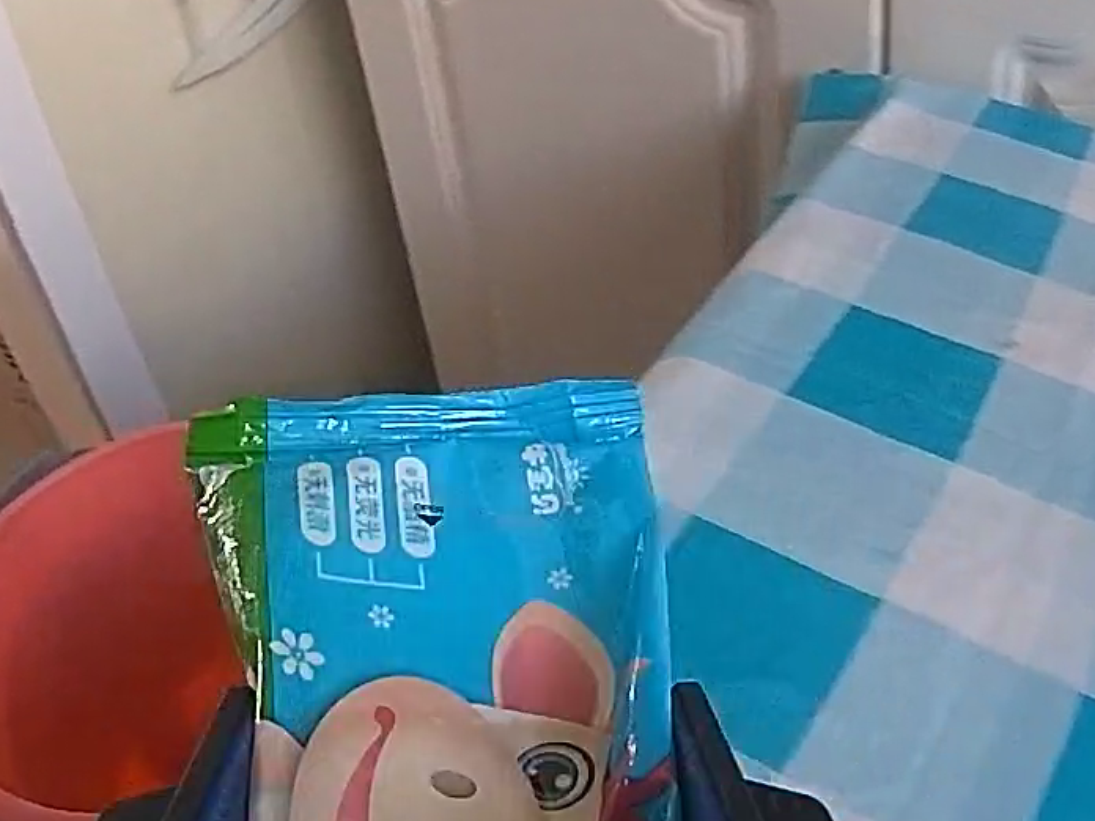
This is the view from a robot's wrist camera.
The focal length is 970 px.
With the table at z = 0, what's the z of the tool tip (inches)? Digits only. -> 3.2
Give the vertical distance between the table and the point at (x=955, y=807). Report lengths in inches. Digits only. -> 0.0
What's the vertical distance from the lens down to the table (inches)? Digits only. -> 7.8
